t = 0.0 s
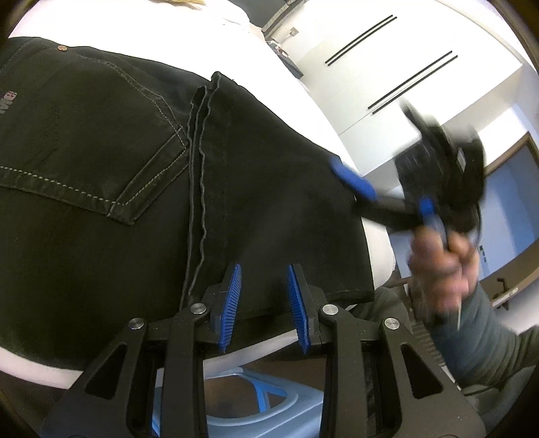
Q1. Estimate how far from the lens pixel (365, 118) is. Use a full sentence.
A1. In this image, the depth of pixel (365, 118) is roughly 5.5 ft.

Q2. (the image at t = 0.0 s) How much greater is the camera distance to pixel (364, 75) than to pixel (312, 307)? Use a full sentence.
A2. Relative to the camera, pixel (364, 75) is deeper than pixel (312, 307) by 4.9 ft.

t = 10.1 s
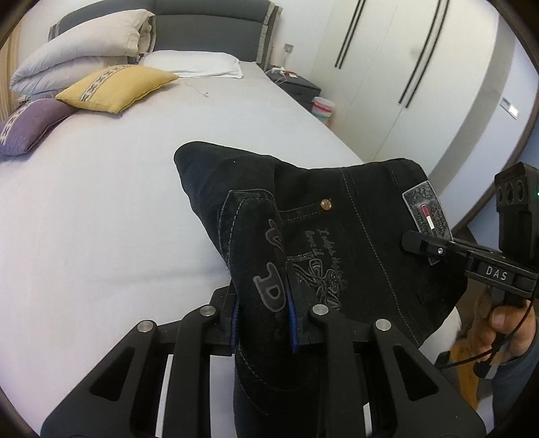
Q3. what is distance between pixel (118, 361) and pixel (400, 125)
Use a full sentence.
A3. As the crow flies, pixel (118, 361) to pixel (400, 125) is 5.6 ft.

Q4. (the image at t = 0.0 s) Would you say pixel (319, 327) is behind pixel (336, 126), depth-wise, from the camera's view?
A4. no

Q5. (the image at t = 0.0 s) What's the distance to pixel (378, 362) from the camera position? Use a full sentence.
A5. The distance from the camera to pixel (378, 362) comes out to 0.2 ft.

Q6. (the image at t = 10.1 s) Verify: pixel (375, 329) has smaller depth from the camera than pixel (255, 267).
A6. yes

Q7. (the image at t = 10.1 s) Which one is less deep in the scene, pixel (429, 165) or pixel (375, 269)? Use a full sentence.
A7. For pixel (429, 165) versus pixel (375, 269), closer to the camera is pixel (375, 269).

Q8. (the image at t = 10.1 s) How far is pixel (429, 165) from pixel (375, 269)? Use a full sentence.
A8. Taking depth into account, pixel (429, 165) and pixel (375, 269) are 4.7 ft apart.

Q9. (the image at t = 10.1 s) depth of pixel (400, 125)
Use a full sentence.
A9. Seen from the camera, pixel (400, 125) lies at a depth of 3.8 ft.

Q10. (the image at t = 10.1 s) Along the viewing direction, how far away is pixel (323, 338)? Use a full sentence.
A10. Pixel (323, 338) is at a depth of 0.2 ft.

